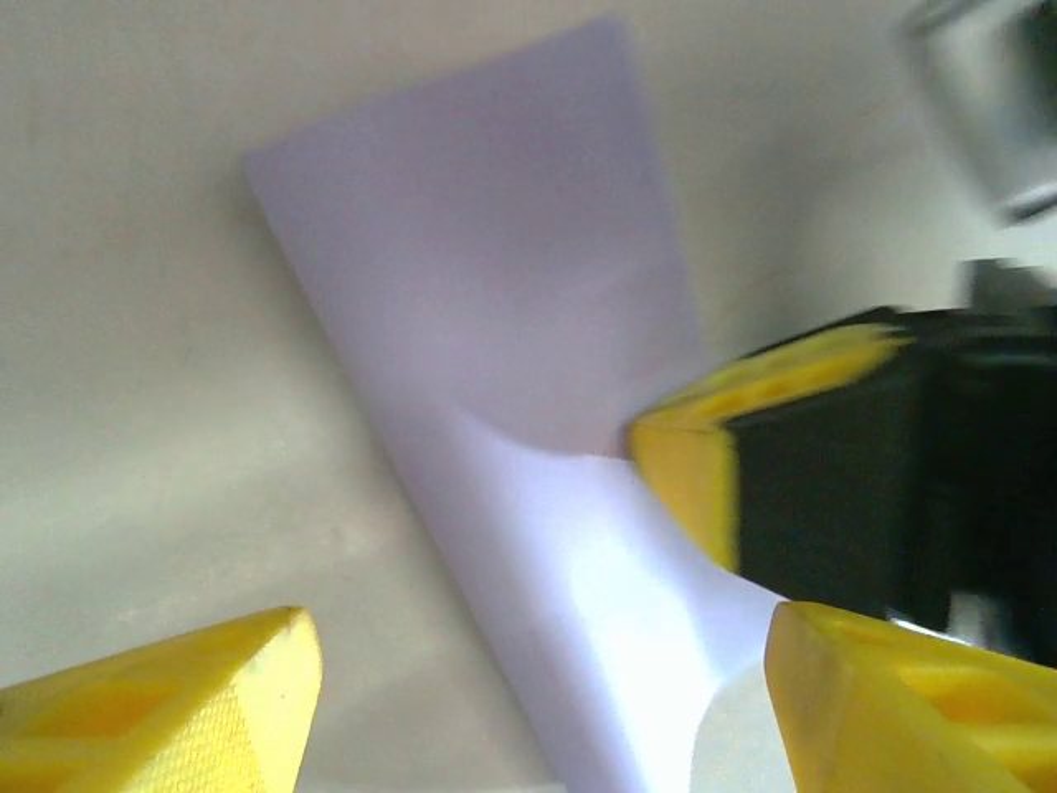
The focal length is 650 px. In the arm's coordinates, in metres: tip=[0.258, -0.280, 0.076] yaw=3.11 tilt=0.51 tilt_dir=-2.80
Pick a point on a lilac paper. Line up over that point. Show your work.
Lilac paper: pixel (474, 227)
Spot straight below the gripper: (412, 487)
Gap right in the image ≈ 0.017 m
Gap up in the image ≈ 0.057 m
Image right, in the arm's axes = (cos(yaw), sin(yaw)) = (cos(3.11), sin(3.11)) = (-1.000, 0.032)
Image up, in the arm's axes = (-sin(yaw), cos(yaw)) = (-0.032, -1.000)
Move = gap right * image right + gap up * image up = 0.017 * (-1.000, 0.032) + 0.057 * (-0.032, -1.000) = (-0.019, -0.056) m
Goal = tip + move = (0.258, -0.280) + (-0.019, -0.056) = (0.239, -0.336) m
Length of the move = sqrt((-0.019)^2 + (-0.056)^2) = 0.059 m
Lined up already (within 0.02 m)? 0.059 >= 0.02, so no
